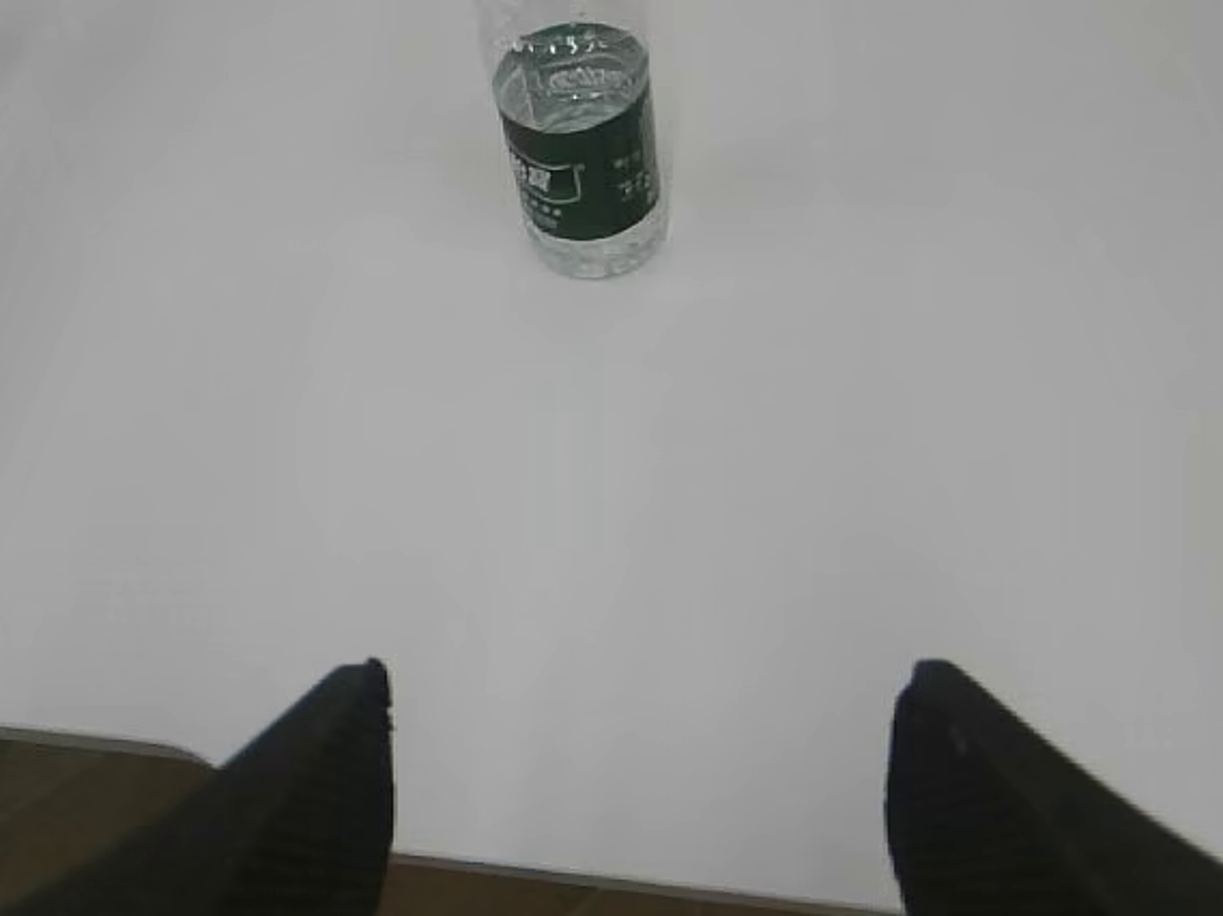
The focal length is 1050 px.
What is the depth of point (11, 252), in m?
0.461
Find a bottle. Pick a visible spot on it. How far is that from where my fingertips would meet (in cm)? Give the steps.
Where the fingertips would meet: pixel (633, 698), depth ≈ 12.1 cm
Bottle: pixel (564, 59), depth ≈ 35.6 cm
Ahead = object depth - fingertip depth = 35.6 - 12.1 = 23.5 cm
Right of the fingertips ≈ -2.5 cm
Down from the fingertips ≈ -16.6 cm
Total distance = √(ahead² + right² + down²) = √(23.5² + (-2.5)² + (-16.6)²) = 28.9 cm
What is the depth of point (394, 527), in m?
0.382
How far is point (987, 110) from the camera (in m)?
0.481
